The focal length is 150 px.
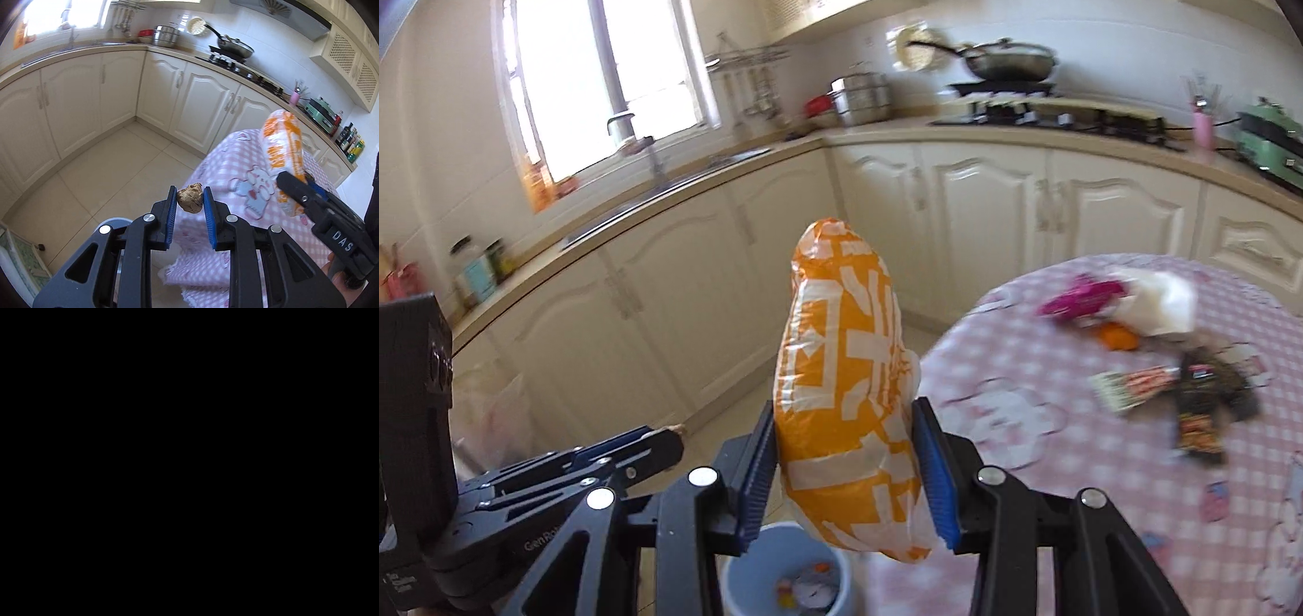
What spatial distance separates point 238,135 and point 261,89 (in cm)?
62.1

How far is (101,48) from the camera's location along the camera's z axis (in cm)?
59.3

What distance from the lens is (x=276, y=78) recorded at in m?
1.08

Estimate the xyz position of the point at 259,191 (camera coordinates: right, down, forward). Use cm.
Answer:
(12.7, 6.7, 23.9)

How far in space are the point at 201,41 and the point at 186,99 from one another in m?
0.78

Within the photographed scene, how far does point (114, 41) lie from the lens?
40.02 inches

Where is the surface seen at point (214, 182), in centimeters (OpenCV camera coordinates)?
(4.6, 5.1, 25.9)

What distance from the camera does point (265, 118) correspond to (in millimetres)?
861

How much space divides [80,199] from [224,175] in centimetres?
90.9

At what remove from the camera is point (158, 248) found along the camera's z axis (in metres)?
0.07

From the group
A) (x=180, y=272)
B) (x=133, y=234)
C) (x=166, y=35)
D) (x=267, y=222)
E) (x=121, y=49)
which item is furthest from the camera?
(x=166, y=35)

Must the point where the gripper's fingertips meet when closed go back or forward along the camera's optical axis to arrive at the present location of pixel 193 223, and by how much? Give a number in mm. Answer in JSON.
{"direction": "forward", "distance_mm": 154}

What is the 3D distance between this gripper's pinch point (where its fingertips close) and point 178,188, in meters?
0.92

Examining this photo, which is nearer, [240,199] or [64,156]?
[240,199]

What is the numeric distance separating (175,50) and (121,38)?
677 mm

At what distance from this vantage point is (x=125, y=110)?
119.8 cm

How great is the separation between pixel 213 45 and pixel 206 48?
0.08m

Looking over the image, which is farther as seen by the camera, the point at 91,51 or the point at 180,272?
the point at 91,51

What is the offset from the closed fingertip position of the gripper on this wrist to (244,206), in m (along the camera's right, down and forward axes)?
(0.087, 0.047, 0.079)

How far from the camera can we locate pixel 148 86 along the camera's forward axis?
1135 millimetres

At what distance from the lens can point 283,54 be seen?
0.92 meters

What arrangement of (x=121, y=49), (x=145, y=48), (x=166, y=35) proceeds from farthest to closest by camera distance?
1. (x=166, y=35)
2. (x=145, y=48)
3. (x=121, y=49)

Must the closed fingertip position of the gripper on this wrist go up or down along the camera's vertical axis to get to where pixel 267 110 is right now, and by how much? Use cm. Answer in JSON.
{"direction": "up", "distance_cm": 32.0}

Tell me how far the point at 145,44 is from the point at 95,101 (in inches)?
33.18

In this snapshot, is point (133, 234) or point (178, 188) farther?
point (178, 188)

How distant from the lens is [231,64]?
1.01 m

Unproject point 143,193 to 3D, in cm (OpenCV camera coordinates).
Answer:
(-30.4, 26.0, 90.6)
